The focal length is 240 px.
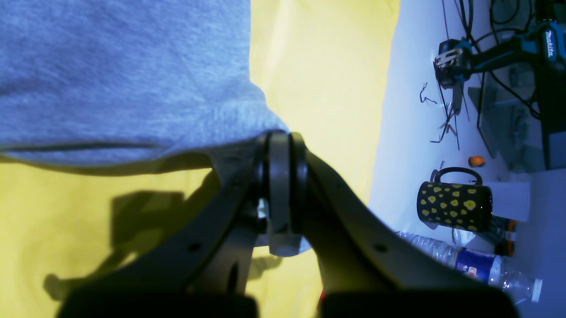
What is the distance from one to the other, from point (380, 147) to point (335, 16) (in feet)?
0.633

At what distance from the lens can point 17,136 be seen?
102 millimetres

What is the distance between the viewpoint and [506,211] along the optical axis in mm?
517

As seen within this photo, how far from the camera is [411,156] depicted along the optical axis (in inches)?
17.66

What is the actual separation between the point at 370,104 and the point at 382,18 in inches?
5.52

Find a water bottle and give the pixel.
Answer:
[477,265]

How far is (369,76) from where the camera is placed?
1.118 ft

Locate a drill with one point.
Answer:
(486, 53)

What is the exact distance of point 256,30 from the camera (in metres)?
0.220

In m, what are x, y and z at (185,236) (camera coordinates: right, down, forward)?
(-0.025, 0.020, 0.061)

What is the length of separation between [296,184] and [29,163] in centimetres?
13.9

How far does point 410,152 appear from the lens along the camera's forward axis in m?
0.443

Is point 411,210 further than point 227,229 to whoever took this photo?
Yes

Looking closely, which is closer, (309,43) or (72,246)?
(72,246)

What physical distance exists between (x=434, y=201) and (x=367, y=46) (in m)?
0.300

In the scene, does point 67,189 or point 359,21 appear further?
point 359,21

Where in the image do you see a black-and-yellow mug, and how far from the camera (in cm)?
[456, 206], 41.9 cm

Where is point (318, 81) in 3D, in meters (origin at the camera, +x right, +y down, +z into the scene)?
(0.040, -0.089, 0.275)

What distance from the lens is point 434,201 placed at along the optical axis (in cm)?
44.0

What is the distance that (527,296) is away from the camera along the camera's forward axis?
0.289 metres
